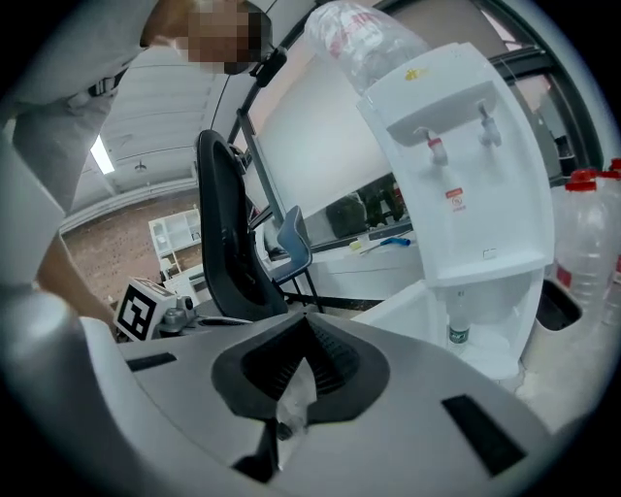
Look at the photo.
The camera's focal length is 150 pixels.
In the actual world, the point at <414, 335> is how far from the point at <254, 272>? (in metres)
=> Approx. 0.528 m
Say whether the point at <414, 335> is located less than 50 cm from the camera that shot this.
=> Yes
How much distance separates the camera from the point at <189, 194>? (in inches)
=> Approx. 105.5 in
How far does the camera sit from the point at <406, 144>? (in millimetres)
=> Approx. 220 mm
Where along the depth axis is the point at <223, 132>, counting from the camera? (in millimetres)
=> Approx. 1880 mm
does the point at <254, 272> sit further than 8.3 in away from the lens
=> Yes
